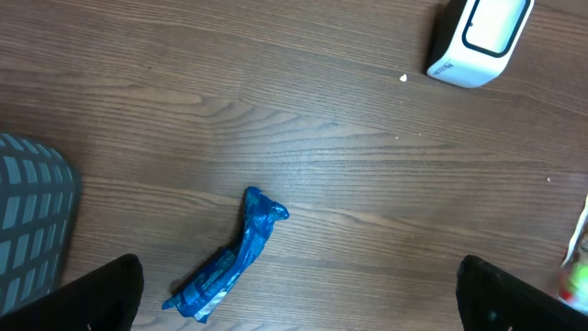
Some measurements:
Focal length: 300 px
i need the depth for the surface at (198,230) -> About 15.0 inches.
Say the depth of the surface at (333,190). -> Somewhere near 16.3 inches.
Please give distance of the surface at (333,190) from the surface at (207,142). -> About 7.1 inches.
